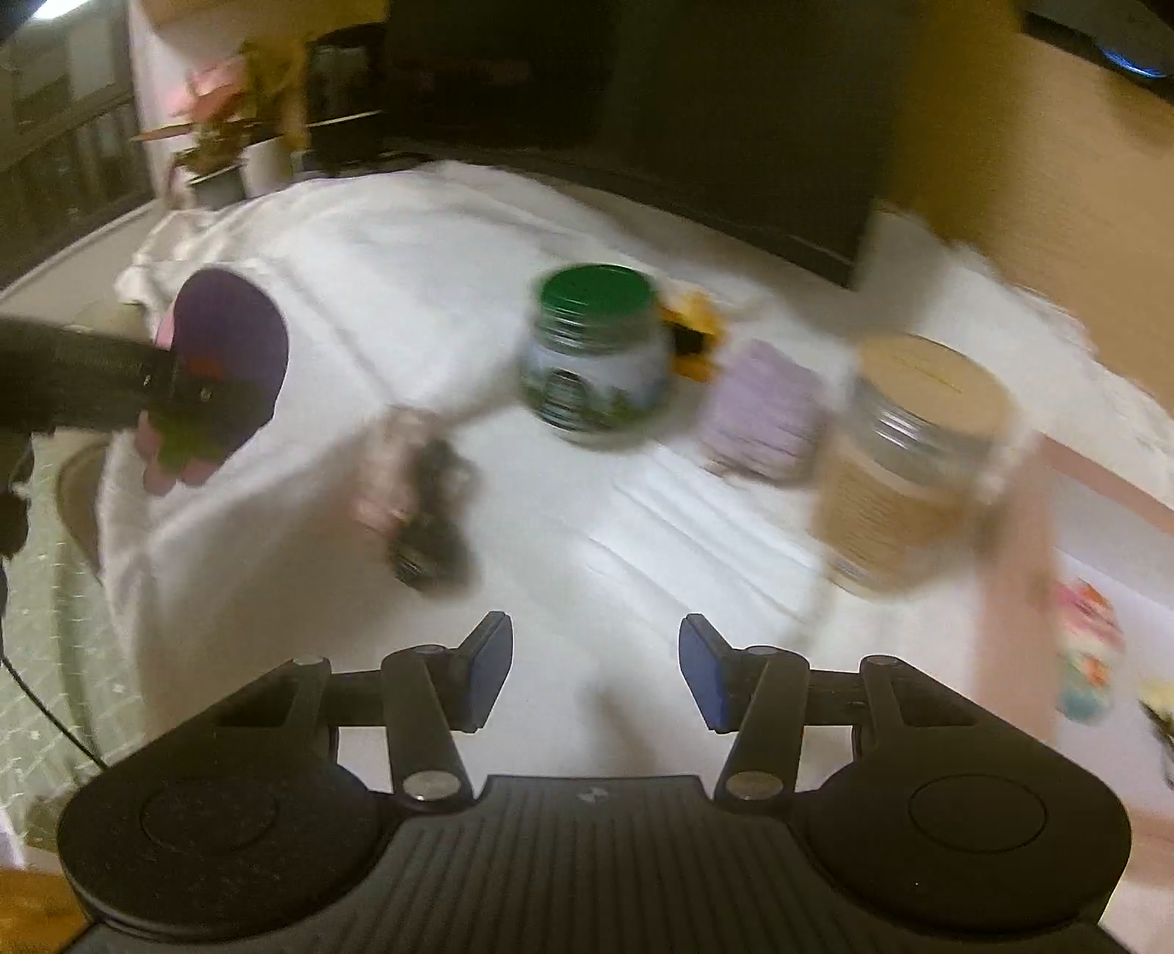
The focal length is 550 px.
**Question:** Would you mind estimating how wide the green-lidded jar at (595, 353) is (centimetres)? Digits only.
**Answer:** 8.6

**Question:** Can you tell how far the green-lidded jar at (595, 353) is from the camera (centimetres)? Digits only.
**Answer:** 26.9

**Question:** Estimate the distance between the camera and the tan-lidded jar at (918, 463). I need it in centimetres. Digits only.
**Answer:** 18.4

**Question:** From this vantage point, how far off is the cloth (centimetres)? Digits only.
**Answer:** 39.8

